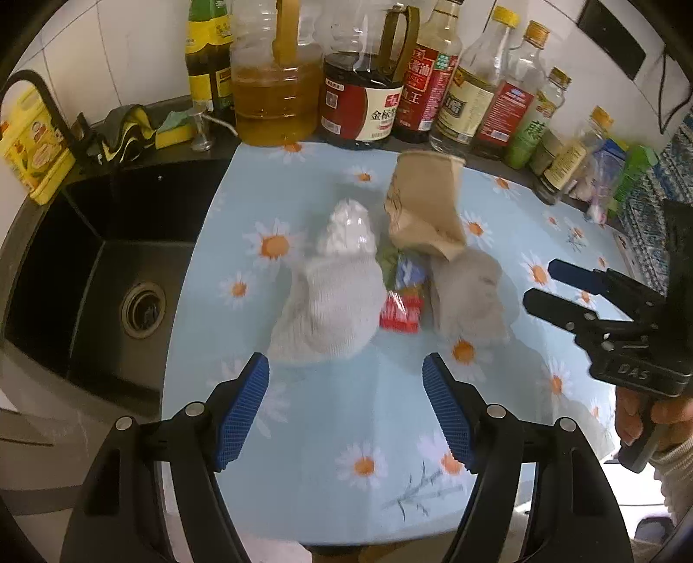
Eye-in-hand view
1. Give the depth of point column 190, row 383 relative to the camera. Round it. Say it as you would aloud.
Eighteen centimetres
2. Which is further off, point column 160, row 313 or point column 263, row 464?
Point column 160, row 313
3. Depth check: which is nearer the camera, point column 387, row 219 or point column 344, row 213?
Point column 344, row 213
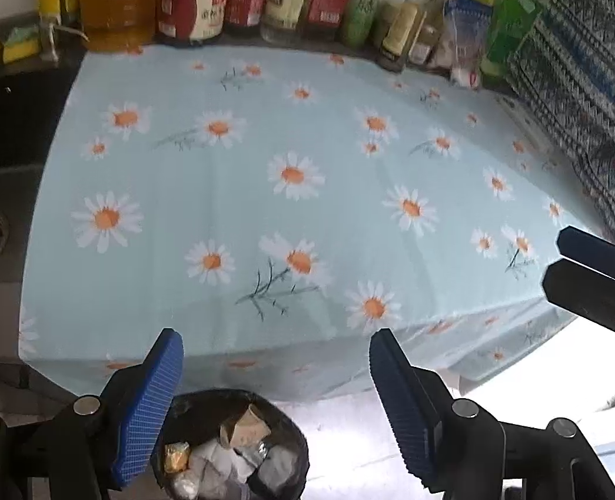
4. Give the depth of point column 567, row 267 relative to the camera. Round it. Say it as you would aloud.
Twelve centimetres
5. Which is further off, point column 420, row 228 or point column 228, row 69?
Point column 228, row 69
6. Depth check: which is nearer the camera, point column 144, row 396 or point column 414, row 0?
Point column 144, row 396
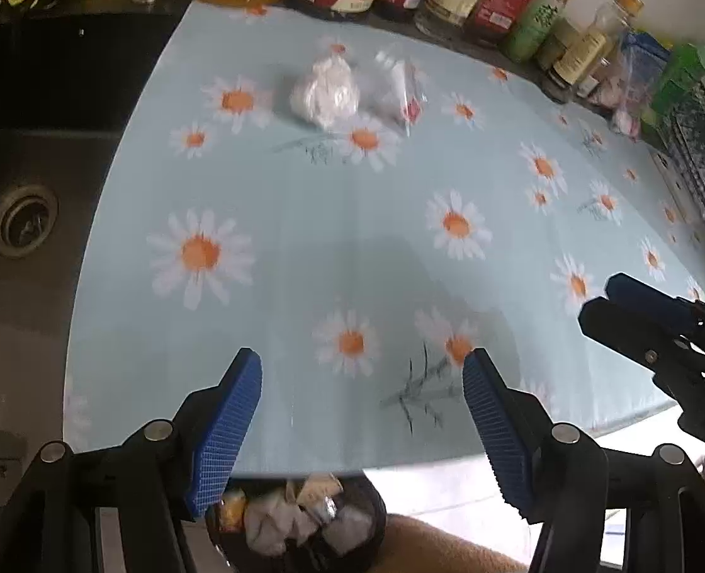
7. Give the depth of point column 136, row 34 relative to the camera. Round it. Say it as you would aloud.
Thirty centimetres
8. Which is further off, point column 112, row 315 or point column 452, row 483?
Point column 452, row 483
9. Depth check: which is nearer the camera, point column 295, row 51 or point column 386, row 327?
Point column 386, row 327
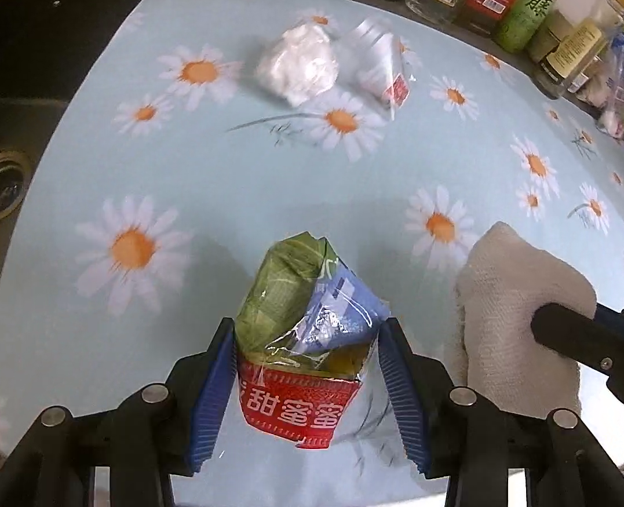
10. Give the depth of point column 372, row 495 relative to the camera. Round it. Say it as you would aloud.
Fifteen centimetres
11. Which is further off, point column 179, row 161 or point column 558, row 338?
Point column 179, row 161
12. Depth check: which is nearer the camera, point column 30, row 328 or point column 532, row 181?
Point column 30, row 328
